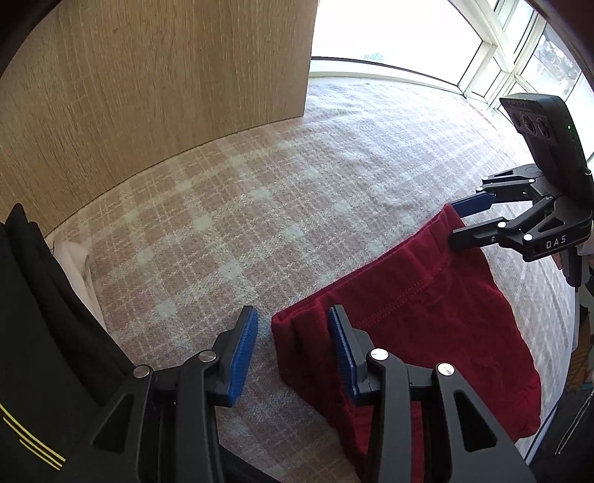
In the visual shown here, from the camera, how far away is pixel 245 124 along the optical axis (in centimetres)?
19.9

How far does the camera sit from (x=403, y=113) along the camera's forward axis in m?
0.28

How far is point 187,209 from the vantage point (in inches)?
5.98

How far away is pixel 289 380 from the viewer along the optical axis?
0.368ft

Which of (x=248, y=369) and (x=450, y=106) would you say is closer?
(x=248, y=369)

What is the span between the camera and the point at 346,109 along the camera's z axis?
9.81 inches

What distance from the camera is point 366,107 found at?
0.867 ft

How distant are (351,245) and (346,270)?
0.066 ft

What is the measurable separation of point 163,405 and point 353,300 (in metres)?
0.12

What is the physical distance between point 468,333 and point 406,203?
128 mm

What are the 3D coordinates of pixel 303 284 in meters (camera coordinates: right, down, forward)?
(0.006, 0.021, 0.141)

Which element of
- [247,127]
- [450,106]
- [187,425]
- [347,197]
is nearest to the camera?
[187,425]

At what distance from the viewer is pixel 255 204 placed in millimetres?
161

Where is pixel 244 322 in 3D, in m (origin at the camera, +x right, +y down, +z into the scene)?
(-0.024, 0.035, 0.105)

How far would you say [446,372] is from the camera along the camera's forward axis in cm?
6.1

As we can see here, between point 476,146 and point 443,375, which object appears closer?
point 443,375

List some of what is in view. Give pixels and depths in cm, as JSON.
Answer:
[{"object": "plaid-covered table", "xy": [259, 193], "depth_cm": 16.6}]

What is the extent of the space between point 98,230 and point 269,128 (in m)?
0.18
